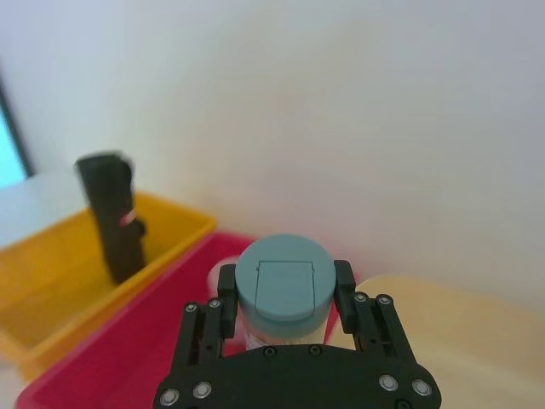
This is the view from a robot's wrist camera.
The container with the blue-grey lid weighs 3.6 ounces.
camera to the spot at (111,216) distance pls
Roughly 0.365 meters.
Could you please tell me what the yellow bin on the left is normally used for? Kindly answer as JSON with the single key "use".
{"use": "holding or sorting items"}
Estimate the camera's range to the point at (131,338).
Roughly 0.304 meters.
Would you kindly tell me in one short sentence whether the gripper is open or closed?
The gripper is partly open, with its fingers on either side of a container.
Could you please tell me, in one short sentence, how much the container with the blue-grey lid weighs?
It weighs 3.6 ounces.
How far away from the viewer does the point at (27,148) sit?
Roughly 0.774 meters.
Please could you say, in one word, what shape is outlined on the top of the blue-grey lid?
Square
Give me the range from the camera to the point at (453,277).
Roughly 0.372 meters.
